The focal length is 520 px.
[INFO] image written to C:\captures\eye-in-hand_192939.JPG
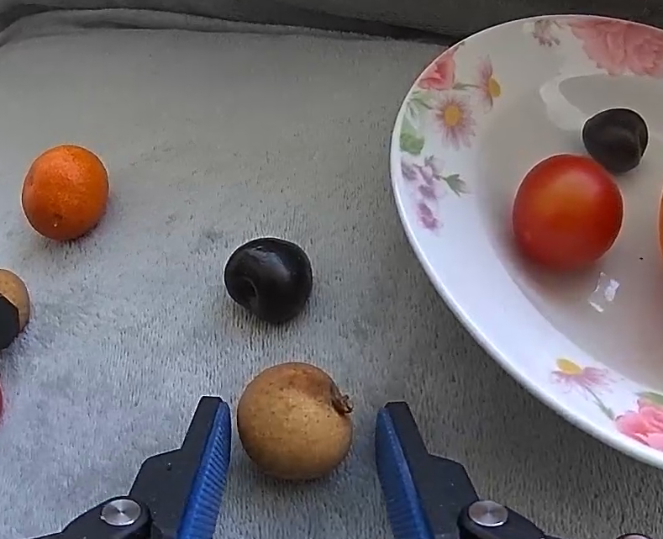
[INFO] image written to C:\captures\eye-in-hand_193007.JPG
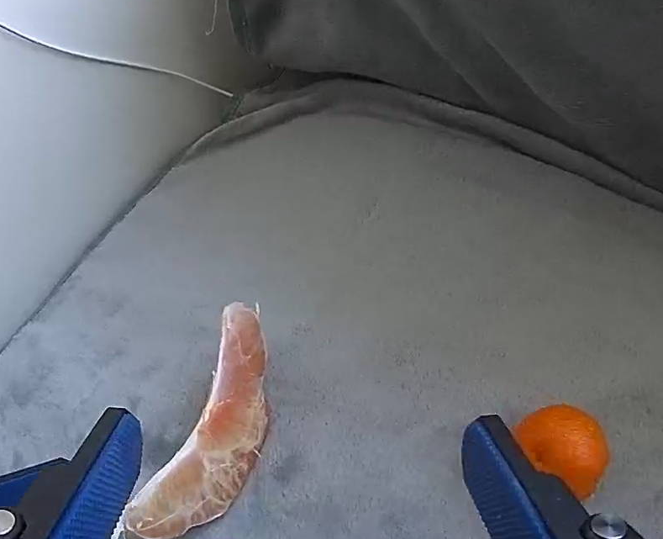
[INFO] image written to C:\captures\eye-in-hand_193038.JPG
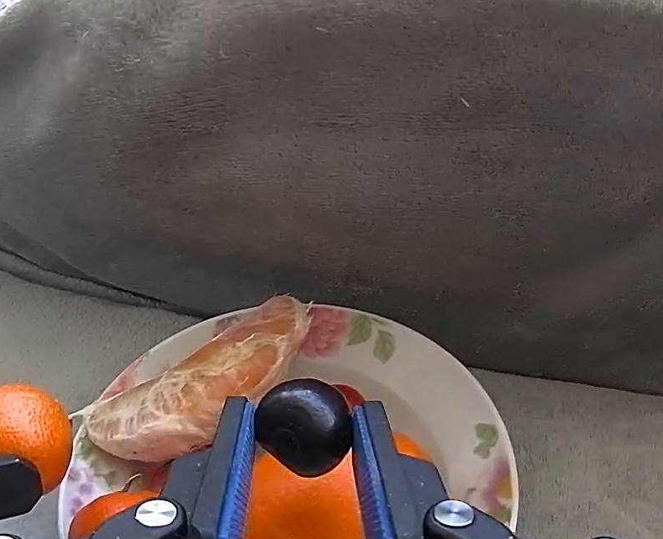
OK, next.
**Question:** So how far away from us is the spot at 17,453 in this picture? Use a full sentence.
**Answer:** The spot at 17,453 is at a depth of 11.6 centimetres.

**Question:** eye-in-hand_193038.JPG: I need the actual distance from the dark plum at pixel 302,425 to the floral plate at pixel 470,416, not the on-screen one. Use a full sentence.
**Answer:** The estimated distance from the floral plate at pixel 470,416 to the dark plum at pixel 302,425 is 10.8 centimetres.

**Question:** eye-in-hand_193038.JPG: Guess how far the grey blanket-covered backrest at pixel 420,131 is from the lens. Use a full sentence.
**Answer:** The camera is separated from the grey blanket-covered backrest at pixel 420,131 by 18.1 centimetres.

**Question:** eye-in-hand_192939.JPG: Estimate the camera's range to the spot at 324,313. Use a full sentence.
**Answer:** Along the camera's viewing axis, the spot at 324,313 is 14.8 centimetres out.

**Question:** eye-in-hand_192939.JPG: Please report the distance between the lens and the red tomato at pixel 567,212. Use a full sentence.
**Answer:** Measured from the camera, the red tomato at pixel 567,212 is 12.4 centimetres away.

